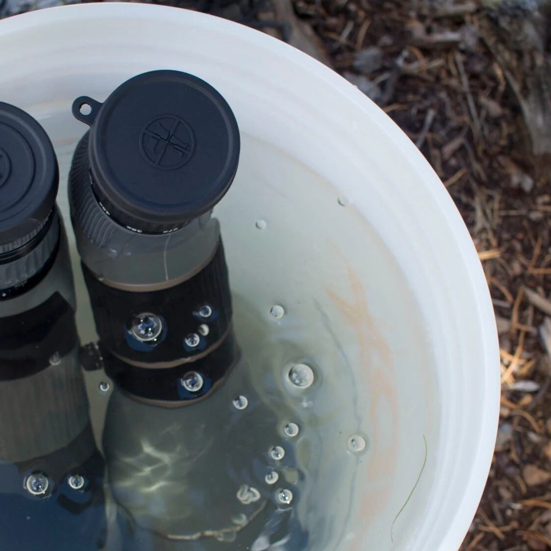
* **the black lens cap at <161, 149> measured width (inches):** 2
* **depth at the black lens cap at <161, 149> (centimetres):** 46
